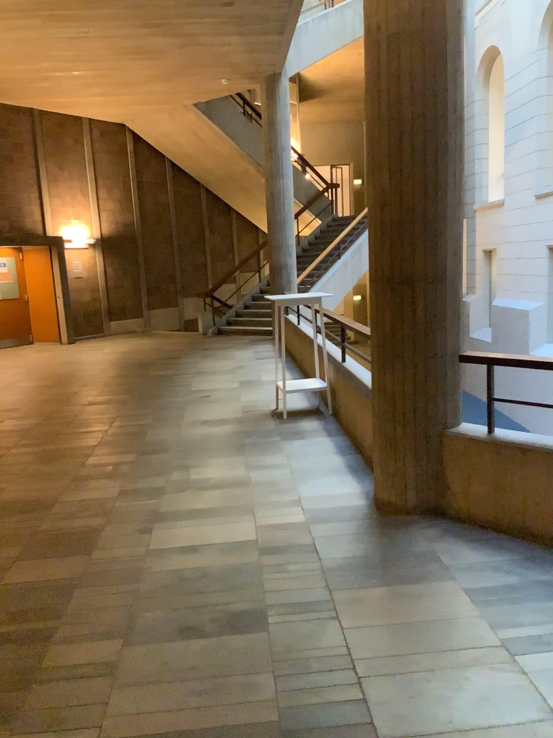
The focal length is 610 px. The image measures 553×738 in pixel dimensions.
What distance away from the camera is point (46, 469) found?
4.69 m

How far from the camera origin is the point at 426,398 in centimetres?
350

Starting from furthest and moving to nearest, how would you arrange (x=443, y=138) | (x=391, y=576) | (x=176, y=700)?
(x=443, y=138), (x=391, y=576), (x=176, y=700)

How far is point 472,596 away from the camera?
272 cm

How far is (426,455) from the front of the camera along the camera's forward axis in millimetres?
3564

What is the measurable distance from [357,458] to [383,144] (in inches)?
90.8

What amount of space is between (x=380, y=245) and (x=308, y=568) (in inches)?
71.0

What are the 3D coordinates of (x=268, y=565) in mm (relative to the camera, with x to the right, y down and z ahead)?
(-37, 1028, 3094)

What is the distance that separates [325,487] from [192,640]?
1783 millimetres

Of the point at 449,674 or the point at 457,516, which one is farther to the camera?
the point at 457,516

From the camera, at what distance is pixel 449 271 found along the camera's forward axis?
3.44 meters

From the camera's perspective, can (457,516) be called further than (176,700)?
Yes

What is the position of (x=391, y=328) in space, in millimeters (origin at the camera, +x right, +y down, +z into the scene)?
(676, -187, 3564)

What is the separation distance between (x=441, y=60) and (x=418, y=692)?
2.92 metres

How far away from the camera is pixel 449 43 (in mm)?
3170

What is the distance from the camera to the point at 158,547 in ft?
10.9

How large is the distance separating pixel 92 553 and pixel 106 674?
1.06 m

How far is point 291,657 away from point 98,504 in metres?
2.03

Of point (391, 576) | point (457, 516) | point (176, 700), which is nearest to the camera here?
point (176, 700)

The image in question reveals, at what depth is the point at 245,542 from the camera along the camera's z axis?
11.0 ft

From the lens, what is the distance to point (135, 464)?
15.5ft

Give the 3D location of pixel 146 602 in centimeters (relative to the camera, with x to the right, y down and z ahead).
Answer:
(-58, 110, 279)
